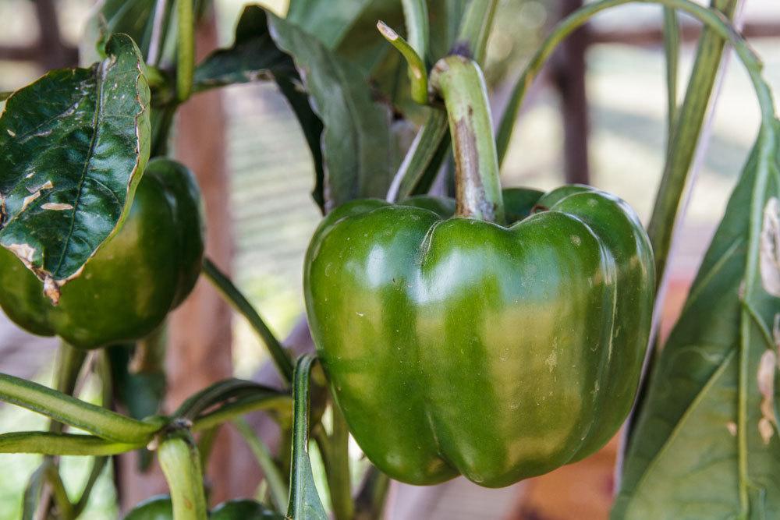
how wide the ripening bell pepper at pixel (482,322) is? 82 mm
In the real world, how wide is the thin green stem at pixel (471,138)? 10 mm
If you measured the thin green stem at pixel (471,138) with a tape, what would you get along its longest side? 42 mm
Camera distance of the green leaf at pixel (264,66)? 374 mm
